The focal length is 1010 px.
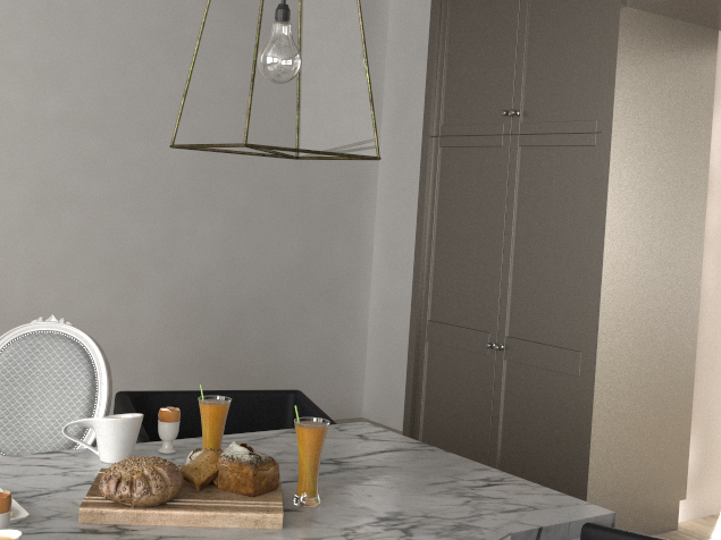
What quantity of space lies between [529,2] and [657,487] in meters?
1.92

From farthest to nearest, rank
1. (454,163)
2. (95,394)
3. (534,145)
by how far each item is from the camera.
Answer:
(454,163) → (534,145) → (95,394)

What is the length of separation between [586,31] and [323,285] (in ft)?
7.25

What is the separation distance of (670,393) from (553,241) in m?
0.73

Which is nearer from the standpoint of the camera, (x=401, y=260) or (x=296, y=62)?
(x=296, y=62)

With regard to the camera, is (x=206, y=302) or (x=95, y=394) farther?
(x=206, y=302)

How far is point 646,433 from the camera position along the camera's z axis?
3.77 metres

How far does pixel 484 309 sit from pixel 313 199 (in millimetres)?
1504

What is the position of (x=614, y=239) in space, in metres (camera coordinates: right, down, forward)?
(0.90, -0.11, 3.57)

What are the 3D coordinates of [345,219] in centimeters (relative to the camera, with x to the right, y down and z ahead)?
(-8, -27, 540)

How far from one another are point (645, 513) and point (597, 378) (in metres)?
0.61

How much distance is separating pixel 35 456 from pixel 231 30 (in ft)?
10.2

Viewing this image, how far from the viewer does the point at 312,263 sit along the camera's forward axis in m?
5.31

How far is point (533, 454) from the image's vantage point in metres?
3.85

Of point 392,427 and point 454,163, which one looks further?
point 392,427

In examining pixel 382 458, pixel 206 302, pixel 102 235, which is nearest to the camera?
pixel 382 458

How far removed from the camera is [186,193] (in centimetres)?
484

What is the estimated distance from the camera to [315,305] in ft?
17.5

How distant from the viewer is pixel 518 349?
12.8 ft

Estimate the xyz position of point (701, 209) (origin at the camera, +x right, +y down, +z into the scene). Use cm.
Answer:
(131, -23, 385)

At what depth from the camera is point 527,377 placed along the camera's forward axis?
3.88m

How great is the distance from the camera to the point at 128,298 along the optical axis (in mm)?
4720

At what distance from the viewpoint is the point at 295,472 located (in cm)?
223
